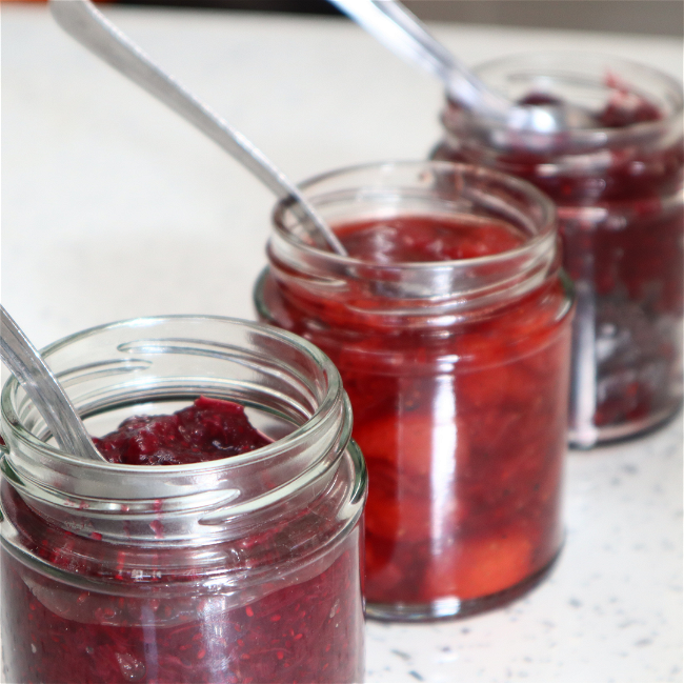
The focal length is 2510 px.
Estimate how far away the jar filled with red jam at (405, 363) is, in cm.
54.4
